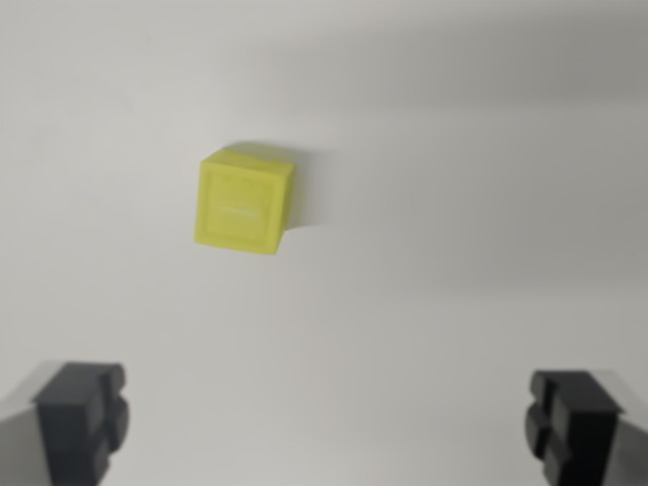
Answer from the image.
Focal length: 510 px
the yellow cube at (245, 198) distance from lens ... 32.8 cm.
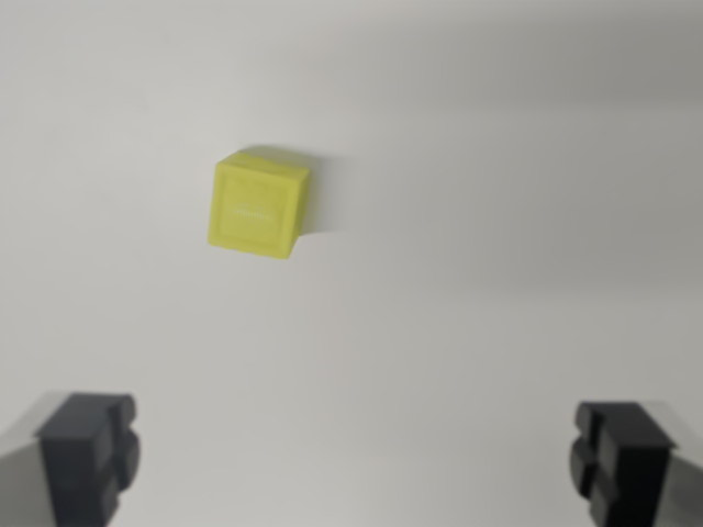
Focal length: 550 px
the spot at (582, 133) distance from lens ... 38.8 cm.
